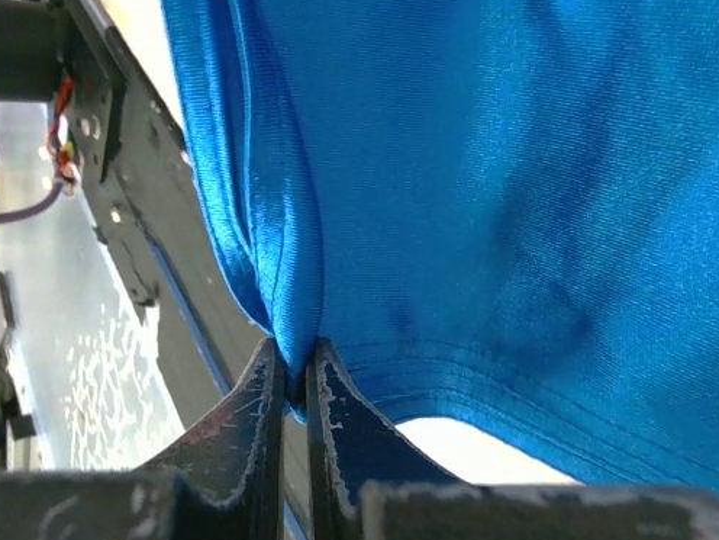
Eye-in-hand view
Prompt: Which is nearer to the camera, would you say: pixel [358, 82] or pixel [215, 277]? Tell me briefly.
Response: Pixel [358, 82] is nearer.

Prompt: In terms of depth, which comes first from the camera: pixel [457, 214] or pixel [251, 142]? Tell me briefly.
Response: That would be pixel [251, 142].

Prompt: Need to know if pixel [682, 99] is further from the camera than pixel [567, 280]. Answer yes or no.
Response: no

